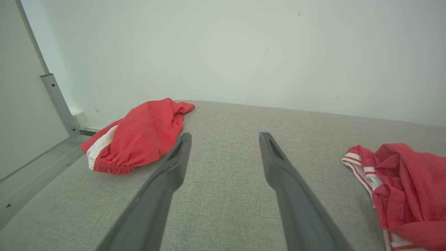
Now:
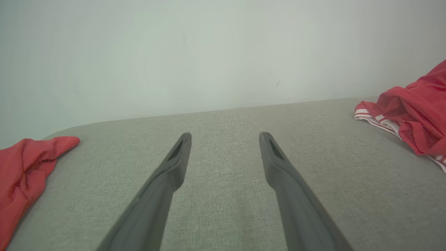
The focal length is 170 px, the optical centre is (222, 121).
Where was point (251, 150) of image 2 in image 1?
[314, 134]
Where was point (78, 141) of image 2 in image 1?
[194, 107]
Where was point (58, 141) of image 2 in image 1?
[184, 104]
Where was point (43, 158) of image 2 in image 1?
[180, 111]
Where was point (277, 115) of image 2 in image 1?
[335, 119]
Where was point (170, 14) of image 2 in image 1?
[262, 31]
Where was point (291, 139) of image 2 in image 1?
[345, 135]
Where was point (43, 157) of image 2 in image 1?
[180, 110]
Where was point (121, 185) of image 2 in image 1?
[230, 134]
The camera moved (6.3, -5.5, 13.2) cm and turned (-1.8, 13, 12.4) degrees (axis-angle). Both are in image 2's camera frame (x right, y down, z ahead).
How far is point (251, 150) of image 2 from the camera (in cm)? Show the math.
Match in image 1: (314, 134)
Lens distortion: small
Without the rotation = (314, 134) rotated by (1.8, -13, -12.4) degrees = (269, 113)
Shift in y = 113 - 150 = -37 px
Pixels from centre = 113 - 121 = -8 px
Depth = (focal length * move down - pixels from centre * move ahead) / shift = (170 * (-5.5) - (-8) * 13.2) / (-37) = (-935 - (-105.6)) / (-37) = -829.4 / (-37) = 22.4 cm
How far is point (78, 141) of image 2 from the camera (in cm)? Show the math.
Match in image 1: (194, 107)
Lens distortion: small
Without the rotation = (194, 107) rotated by (1.8, -13, -12.4) degrees = (149, 112)
Shift in x = 149 - 78 = 71 px
Pixels from centre = 149 - 222 = -73 px
Depth = (focal length * move right - pixels from centre * move ahead) / shift = (170 * 6.3 - (-73) * 13.2) / 71 = (1071 - (-963.6)) / 71 = 2034.6 / 71 = 28.7 cm
